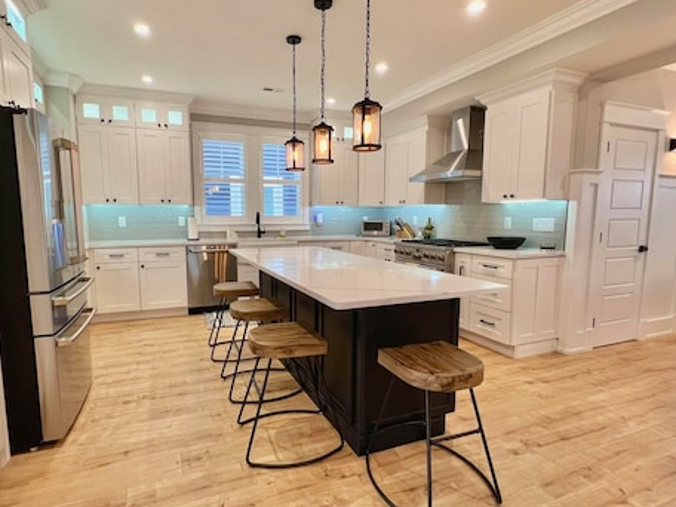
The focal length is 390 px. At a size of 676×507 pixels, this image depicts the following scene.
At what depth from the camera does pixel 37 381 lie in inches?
77.7

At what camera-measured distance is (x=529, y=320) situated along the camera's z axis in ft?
12.0

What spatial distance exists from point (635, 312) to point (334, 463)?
3.73 m

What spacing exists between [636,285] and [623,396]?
1699 mm

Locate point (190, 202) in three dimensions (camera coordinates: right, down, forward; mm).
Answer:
(-1983, -679, 5027)

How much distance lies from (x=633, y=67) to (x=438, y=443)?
3.42 meters

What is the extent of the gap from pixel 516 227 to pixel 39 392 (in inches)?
171

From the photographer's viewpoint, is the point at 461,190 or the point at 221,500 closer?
the point at 221,500

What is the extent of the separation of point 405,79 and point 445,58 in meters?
0.69

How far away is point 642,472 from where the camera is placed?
2054mm

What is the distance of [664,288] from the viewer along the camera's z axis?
4321 millimetres

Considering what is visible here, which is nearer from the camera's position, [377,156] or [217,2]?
[217,2]

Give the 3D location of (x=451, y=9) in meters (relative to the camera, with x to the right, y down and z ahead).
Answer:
(0.84, -1.84, 3.01)

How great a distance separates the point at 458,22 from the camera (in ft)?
10.6

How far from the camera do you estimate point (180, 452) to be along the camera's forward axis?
2056 mm

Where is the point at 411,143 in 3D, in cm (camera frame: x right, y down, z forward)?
(99, -152, 543)

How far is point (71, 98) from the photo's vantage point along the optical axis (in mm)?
4293

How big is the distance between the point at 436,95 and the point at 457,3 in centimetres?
174

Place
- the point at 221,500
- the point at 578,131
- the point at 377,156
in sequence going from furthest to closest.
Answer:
the point at 377,156 → the point at 578,131 → the point at 221,500

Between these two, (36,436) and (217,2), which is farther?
(217,2)

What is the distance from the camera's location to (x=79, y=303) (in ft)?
7.86

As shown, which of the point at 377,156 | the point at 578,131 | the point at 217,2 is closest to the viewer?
the point at 217,2

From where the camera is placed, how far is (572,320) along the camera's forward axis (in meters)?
3.76
